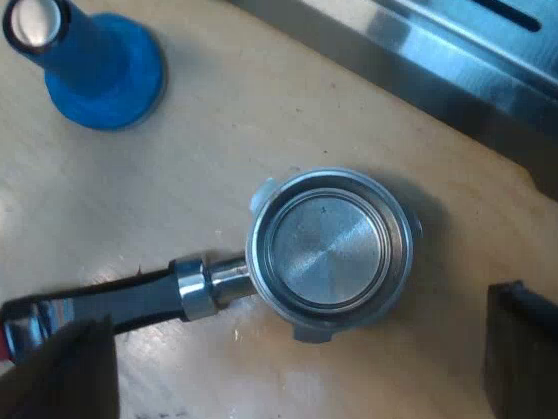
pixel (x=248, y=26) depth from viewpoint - 10.5 in
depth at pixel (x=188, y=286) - 9.2 in
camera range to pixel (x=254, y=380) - 10.0 in
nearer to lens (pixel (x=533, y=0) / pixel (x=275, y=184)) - pixel (x=533, y=0)
